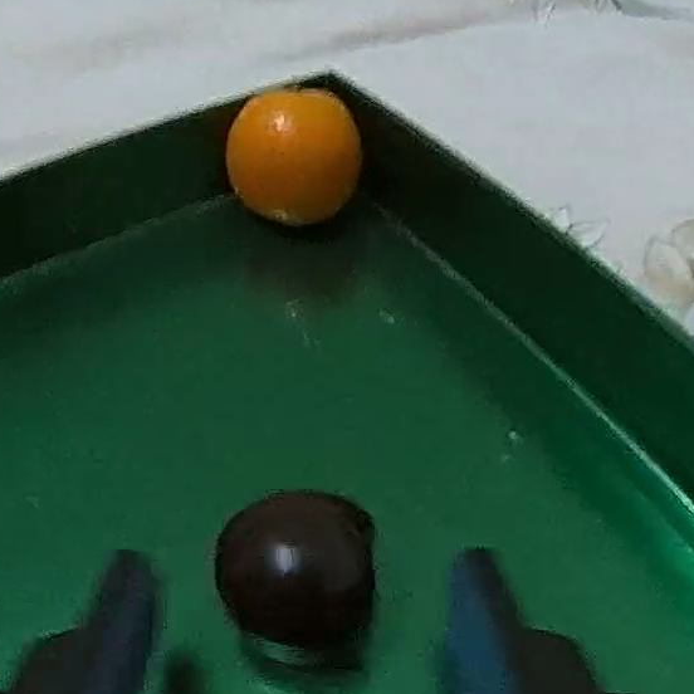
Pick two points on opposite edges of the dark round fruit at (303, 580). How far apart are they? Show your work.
Physical size ≈ 2.6 cm
Edge pixels: (215, 580), (375, 580)
Apparent size = 375 - 215 = 160 px
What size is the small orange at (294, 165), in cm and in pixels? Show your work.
Physical size ≈ 3.9 cm
Edge pixels: (294, 88), (294, 229)
Apparent size = 229 - 88 = 141 px
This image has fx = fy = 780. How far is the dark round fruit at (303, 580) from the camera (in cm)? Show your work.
Distance = focal length × physical size / apparent size = 780 × 2.6 / 160 = 12.7 cm
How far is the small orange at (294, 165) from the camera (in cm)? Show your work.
Distance = focal length × physical size / apparent size = 780 × 3.9 / 141 = 21.6 cm
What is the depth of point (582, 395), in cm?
16.6
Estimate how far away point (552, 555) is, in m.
0.14
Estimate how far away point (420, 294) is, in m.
0.20
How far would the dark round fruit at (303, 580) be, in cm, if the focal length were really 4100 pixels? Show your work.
Distance = focal length × physical size / apparent size = 4100 × 2.6 / 160 = 66.6 cm
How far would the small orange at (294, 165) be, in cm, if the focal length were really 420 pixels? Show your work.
Distance = focal length × physical size / apparent size = 420 × 3.9 / 141 = 11.6 cm
